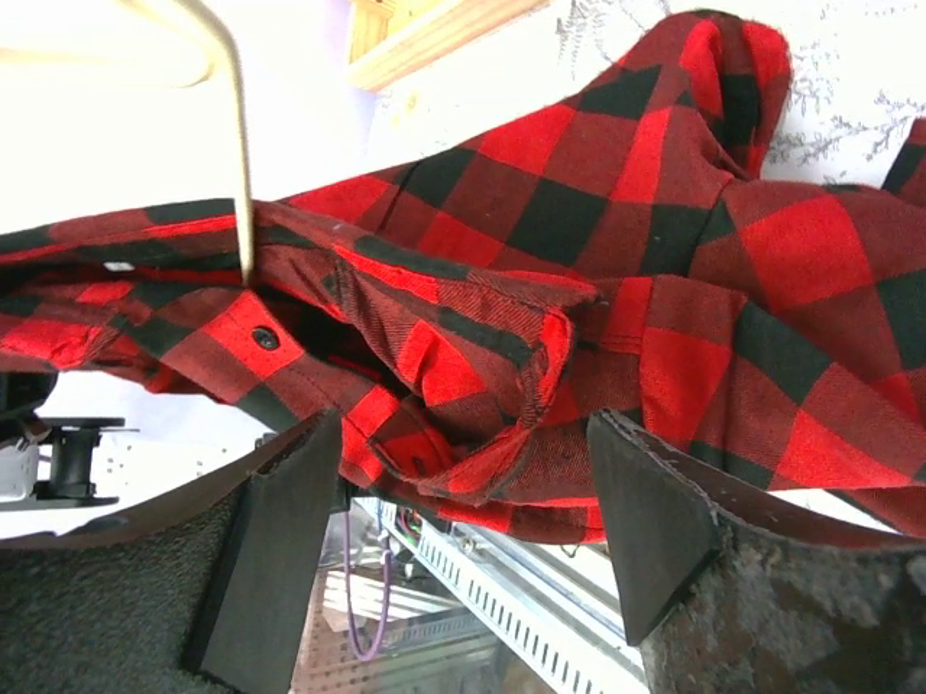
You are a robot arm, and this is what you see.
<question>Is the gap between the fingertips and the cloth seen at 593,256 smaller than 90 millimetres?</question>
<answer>No.</answer>
